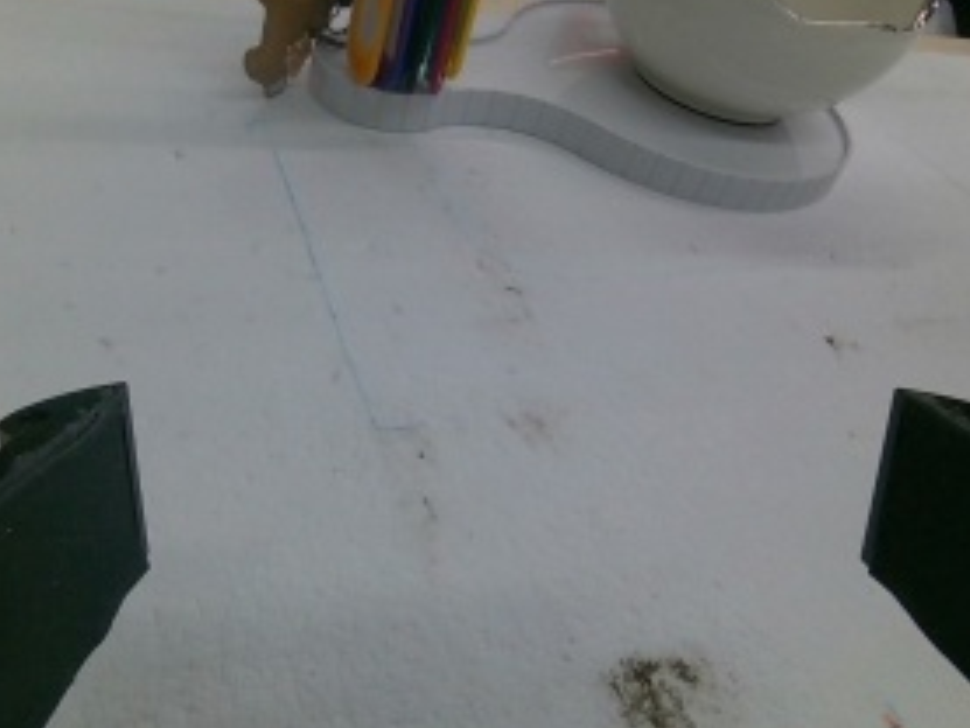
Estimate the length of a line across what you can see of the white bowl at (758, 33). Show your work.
True span ≈ 10.8 cm
Edges: (625, 38), (912, 38)
Span in the image = 912 - 625 = 287 px
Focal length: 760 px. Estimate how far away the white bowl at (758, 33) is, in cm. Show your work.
Distance = focal length · true span / span in the image = 760 · 10.8 / 287 = 28.6 cm
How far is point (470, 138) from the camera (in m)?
0.303
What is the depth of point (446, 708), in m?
0.151
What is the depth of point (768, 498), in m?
0.207
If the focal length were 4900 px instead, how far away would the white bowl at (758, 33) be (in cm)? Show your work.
Distance = focal length · true span / span in the image = 4900 · 10.8 / 287 = 184.4 cm
